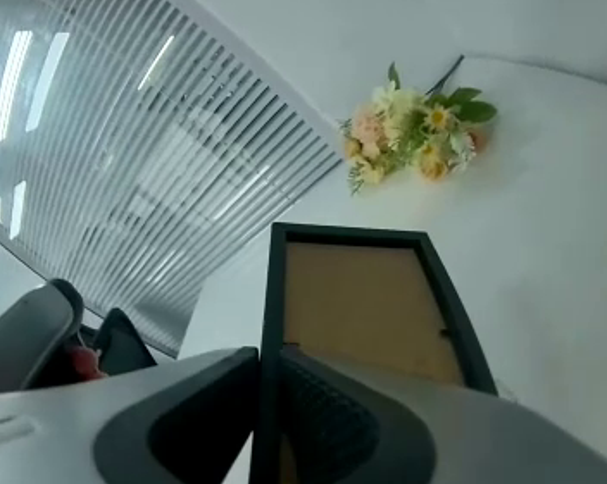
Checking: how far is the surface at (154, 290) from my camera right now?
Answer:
79.5 centimeters.
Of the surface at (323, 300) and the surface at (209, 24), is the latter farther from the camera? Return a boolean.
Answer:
True
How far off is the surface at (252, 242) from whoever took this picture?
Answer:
62.4 centimeters.
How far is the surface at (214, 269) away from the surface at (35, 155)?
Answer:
62.8 centimeters.
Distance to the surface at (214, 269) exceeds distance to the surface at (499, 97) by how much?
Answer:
46.4 centimeters.
